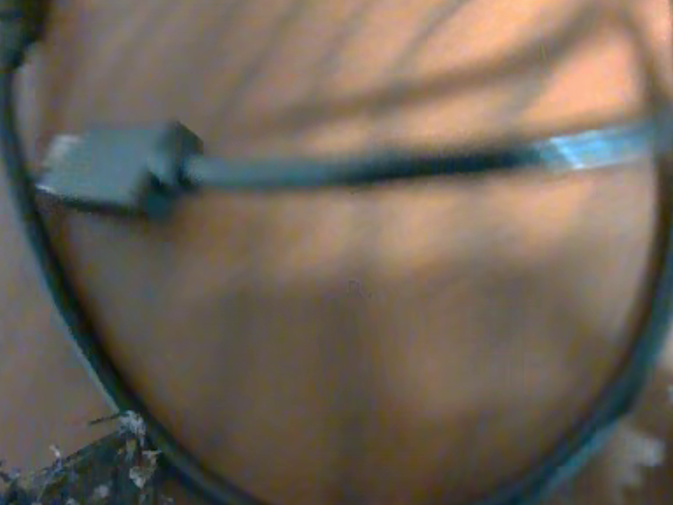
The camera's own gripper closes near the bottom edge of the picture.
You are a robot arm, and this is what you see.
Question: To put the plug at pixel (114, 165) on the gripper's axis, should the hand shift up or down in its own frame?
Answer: Go up.

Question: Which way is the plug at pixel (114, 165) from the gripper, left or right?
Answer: My answer: left.

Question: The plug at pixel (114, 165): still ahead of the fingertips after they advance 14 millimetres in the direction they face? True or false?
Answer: true

